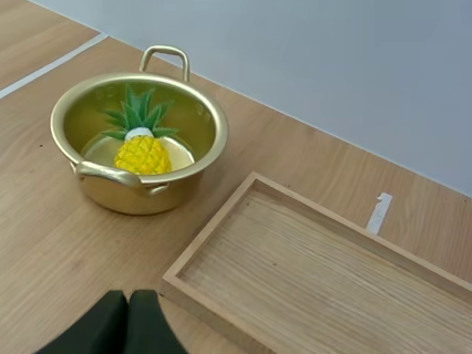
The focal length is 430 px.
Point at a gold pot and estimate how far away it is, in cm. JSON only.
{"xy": [79, 122], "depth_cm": 44.1}
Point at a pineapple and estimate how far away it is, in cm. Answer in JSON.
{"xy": [143, 155], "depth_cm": 39.1}
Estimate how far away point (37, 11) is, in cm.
68.7
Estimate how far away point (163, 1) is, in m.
0.561
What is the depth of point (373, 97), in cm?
47.9
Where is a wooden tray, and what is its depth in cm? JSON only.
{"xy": [401, 345], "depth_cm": 34.4}
